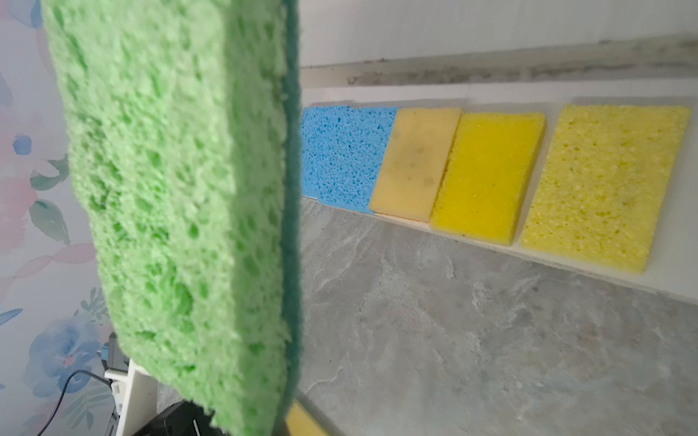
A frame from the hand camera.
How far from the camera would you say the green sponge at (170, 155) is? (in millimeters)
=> 62 mm
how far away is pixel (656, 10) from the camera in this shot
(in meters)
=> 0.106 m
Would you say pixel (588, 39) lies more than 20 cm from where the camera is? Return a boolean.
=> false
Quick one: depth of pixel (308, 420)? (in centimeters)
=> 46.0 cm
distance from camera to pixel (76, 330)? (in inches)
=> 23.0 in
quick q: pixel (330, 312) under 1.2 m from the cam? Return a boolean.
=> true
